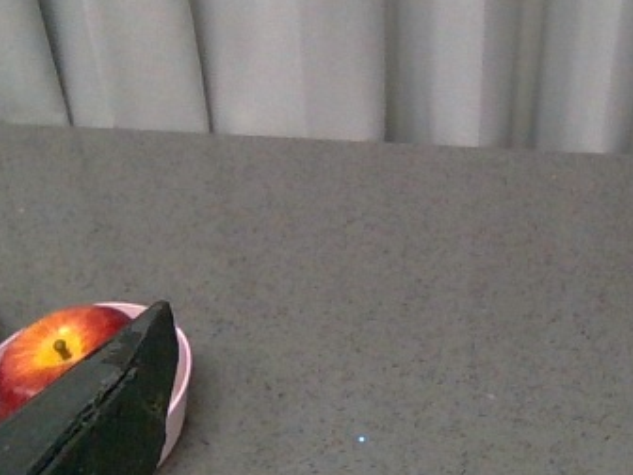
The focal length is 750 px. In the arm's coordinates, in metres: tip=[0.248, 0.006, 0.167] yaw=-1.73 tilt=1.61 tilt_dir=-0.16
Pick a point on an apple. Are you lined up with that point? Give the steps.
Apple: pixel (59, 351)
Where the gripper would land if lowered straight down: below the picture
Error right in the picture ≈ -0.194 m
Error up in the picture ≈ 0.220 m
Picture right, in the arm's axes = (cos(yaw), sin(yaw)) = (cos(-1.73), sin(-1.73)) = (-0.159, -0.987)
Picture up, in the arm's axes = (-sin(yaw), cos(yaw)) = (0.987, -0.159)
Move = error right × picture right + error up × picture up = -0.194 × (-0.159, -0.987) + 0.220 × (0.987, -0.159) = (0.248, 0.156) m
New position = tip + move = (0.248, 0.006) + (0.248, 0.156) = (0.496, 0.162) m
Distance to move = √(0.248² + 0.156²) = 0.293 m
Lined up (within 0.02 m)? 0.293 ≥ 0.02, so no
